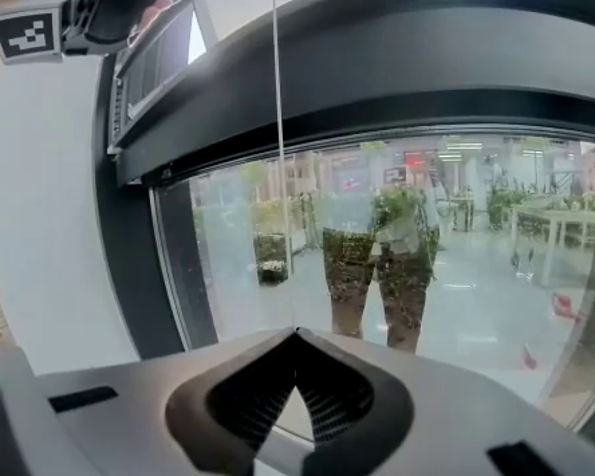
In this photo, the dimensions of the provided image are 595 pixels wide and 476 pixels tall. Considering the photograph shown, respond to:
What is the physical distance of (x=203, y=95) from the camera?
0.169m

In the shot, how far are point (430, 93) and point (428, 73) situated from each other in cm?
1.7

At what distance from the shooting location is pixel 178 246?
46.3 centimetres

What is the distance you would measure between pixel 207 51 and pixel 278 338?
0.233 m

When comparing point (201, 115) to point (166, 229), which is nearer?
point (201, 115)

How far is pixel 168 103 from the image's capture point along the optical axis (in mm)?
190

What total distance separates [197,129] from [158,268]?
38.9 centimetres

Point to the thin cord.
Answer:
[278,86]

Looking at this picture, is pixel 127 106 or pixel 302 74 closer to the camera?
pixel 302 74

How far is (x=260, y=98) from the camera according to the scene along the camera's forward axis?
14.1 centimetres

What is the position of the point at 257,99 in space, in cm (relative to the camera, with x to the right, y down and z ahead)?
(-3.2, -11.2, 14.3)

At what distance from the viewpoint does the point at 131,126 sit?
0.738 feet

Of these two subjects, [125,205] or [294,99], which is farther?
[125,205]

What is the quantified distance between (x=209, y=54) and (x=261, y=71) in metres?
0.059

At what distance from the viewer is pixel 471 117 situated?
0.115 m

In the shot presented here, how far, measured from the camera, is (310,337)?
9.9 centimetres

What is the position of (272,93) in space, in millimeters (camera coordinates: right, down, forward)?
(-19, -112, 135)

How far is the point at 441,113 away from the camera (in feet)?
0.396
